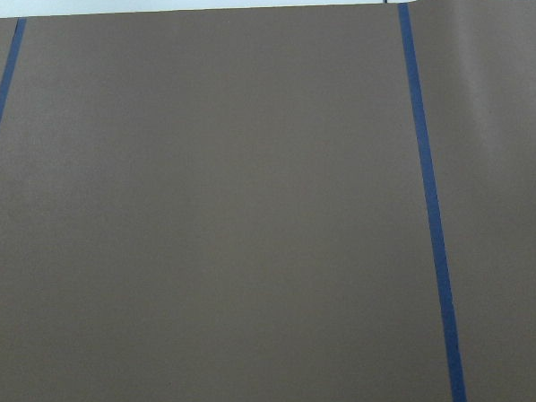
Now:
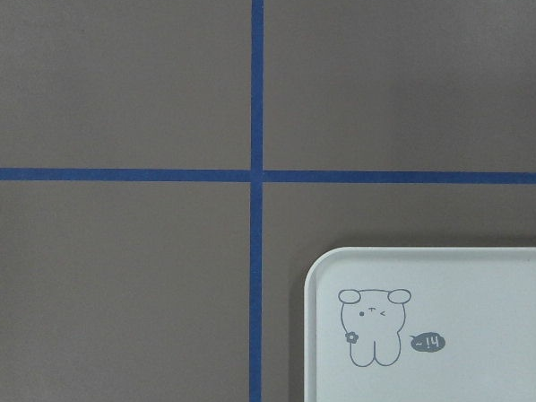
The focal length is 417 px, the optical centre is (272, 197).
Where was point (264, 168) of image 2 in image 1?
out of view
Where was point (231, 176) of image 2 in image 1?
out of view
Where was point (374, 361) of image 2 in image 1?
out of view
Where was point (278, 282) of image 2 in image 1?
out of view
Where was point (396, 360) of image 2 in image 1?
out of view
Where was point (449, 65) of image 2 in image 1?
[142, 311]
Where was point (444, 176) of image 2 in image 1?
out of view
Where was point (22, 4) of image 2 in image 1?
out of view
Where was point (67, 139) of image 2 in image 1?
out of view
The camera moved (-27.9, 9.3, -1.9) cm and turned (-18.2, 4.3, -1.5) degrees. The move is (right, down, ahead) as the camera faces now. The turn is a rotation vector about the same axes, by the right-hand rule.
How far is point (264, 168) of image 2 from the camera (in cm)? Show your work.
In image 1: out of view, so can't triangulate
Depth by eye ≈ 34.4 cm
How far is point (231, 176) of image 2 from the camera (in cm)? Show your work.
In image 1: out of view, so can't triangulate
Depth by eye ≈ 34.3 cm
